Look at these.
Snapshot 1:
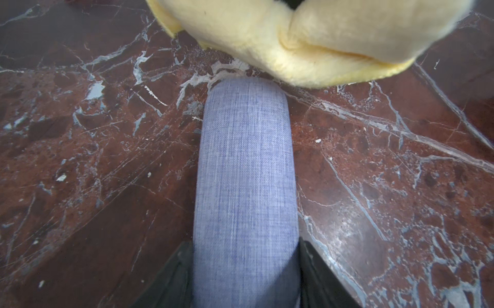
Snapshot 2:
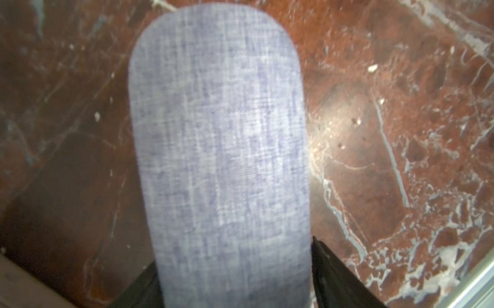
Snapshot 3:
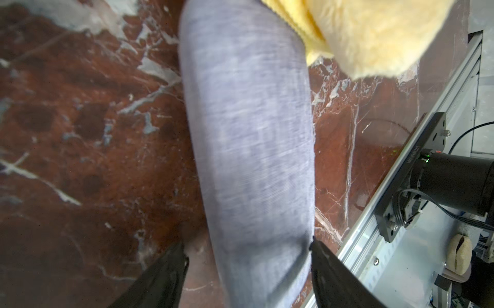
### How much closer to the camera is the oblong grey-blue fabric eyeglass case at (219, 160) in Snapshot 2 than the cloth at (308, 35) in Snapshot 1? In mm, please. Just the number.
28

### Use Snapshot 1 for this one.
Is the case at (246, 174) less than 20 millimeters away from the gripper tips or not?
no

